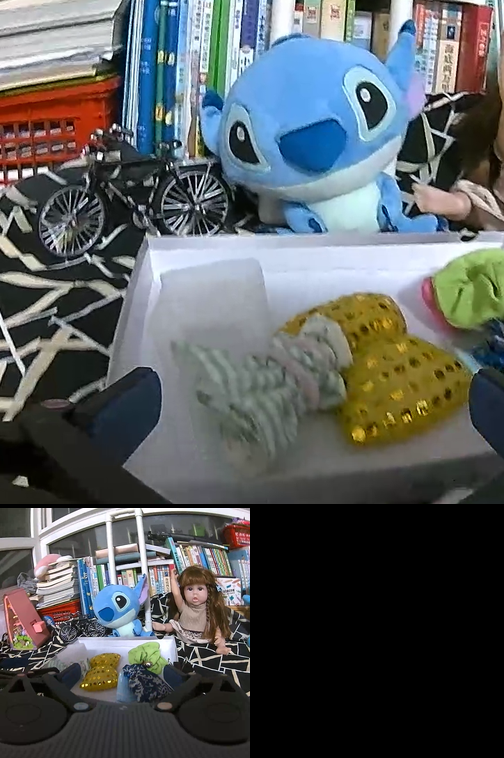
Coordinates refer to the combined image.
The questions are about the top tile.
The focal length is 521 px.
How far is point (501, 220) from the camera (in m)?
0.470
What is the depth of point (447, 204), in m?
0.467
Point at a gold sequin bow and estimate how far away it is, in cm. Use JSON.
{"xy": [392, 374], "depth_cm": 26.0}
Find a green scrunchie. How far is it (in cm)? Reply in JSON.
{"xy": [489, 287], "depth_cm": 31.2}
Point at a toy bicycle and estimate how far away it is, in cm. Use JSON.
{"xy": [134, 200], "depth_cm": 44.1}
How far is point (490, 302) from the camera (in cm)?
30.7
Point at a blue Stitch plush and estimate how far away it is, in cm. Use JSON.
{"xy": [322, 130], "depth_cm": 34.8}
